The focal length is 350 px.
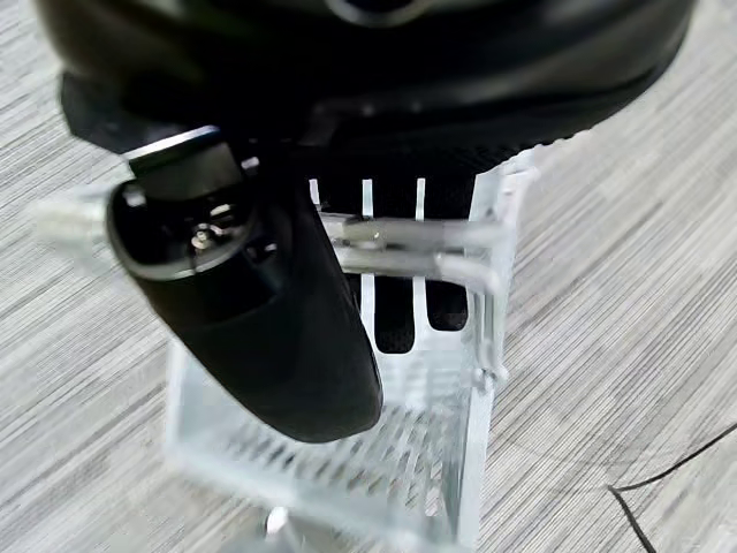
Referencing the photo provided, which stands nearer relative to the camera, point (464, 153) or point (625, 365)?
point (464, 153)

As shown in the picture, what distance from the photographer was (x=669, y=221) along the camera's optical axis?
696 mm

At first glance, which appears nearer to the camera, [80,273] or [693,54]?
[80,273]

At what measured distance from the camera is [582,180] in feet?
2.373

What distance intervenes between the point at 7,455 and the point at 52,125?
683 millimetres

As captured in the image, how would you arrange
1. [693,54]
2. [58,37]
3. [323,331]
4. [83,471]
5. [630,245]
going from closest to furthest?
[58,37]
[323,331]
[83,471]
[630,245]
[693,54]

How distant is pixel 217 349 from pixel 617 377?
2.342ft

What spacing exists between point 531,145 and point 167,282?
0.225 ft

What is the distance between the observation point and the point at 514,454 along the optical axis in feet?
1.833

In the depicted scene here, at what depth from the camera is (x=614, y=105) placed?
0.060 meters

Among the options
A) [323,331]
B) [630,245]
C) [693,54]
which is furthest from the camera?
[693,54]

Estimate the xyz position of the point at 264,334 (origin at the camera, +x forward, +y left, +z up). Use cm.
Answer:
(6.3, 1.9, -0.9)

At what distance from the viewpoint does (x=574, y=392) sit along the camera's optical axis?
58.7cm

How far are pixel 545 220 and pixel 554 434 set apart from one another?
1.302 feet

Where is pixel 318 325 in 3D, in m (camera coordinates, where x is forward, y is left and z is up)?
(0.069, 0.010, -0.007)

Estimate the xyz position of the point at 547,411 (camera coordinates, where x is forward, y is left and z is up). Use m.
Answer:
(0.578, -0.298, -0.206)

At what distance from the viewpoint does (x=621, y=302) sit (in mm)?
641

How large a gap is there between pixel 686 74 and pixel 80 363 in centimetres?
144.2

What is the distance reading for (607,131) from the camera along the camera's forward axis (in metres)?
0.765

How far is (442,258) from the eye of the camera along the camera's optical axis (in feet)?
0.405

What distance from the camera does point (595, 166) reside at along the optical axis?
735 millimetres

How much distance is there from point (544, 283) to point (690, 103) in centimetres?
61.4

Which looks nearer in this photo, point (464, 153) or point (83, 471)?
point (464, 153)
